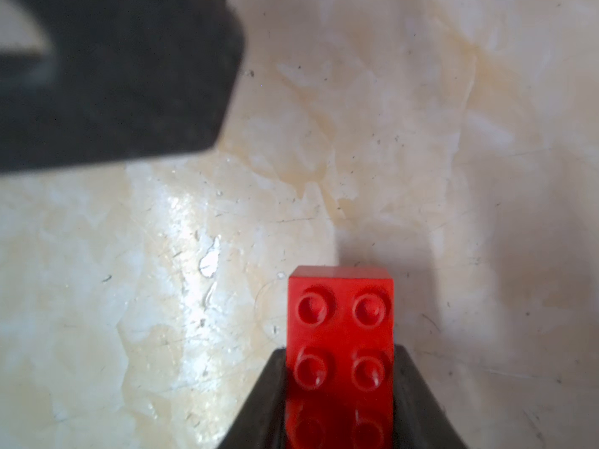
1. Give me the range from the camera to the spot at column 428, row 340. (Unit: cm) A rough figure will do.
12
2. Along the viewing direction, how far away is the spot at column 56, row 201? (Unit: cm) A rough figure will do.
15
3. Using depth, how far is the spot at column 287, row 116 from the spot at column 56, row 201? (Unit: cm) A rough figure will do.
11
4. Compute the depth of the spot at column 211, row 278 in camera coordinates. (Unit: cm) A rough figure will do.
14
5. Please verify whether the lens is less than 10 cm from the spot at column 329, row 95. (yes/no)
No
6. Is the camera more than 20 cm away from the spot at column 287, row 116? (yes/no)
No
